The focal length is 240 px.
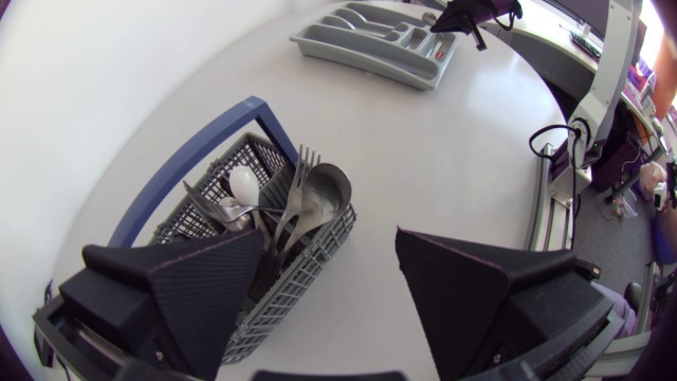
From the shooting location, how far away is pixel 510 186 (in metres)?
0.31

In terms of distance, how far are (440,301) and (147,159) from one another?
60.7cm

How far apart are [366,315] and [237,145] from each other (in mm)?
259

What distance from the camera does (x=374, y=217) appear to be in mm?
323

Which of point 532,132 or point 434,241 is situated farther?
point 532,132

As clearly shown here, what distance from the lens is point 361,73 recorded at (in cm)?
48.5

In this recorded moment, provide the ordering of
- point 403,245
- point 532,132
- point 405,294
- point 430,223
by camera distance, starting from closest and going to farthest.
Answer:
point 403,245
point 405,294
point 430,223
point 532,132

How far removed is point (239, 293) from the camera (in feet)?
0.25

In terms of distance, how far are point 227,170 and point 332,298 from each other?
0.670 ft

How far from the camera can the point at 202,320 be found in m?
0.05

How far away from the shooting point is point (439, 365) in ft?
0.20

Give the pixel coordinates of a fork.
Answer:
(299, 169)

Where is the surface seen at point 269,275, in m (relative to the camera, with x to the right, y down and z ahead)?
(-0.064, 0.111, 0.237)

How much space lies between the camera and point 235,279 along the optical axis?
0.245 ft

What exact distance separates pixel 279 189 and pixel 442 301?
0.668 ft

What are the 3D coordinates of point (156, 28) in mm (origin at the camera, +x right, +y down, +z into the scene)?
(-464, -389, 431)

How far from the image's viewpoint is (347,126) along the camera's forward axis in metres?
0.41

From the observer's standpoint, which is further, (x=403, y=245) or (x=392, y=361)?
(x=392, y=361)
